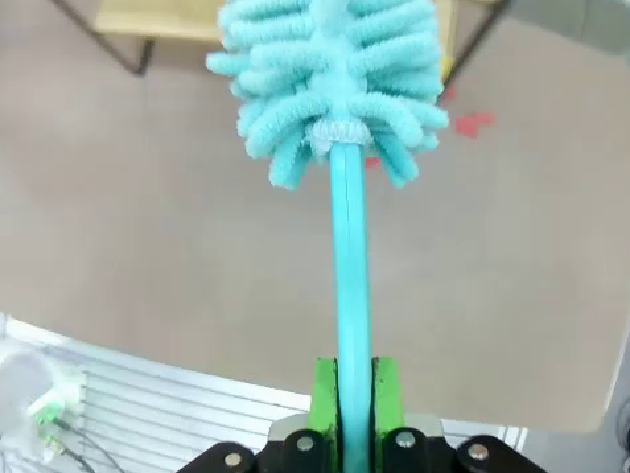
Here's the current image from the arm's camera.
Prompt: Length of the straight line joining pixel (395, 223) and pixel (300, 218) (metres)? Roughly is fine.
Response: 0.13

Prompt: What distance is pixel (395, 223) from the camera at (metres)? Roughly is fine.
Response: 0.63

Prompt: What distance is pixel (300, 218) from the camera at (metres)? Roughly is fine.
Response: 0.64

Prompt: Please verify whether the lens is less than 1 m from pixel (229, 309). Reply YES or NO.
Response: YES

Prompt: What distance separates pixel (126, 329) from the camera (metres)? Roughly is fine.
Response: 0.66

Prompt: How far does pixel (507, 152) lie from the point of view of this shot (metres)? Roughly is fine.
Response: 0.61

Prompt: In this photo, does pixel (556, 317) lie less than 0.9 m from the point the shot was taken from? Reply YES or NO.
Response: YES

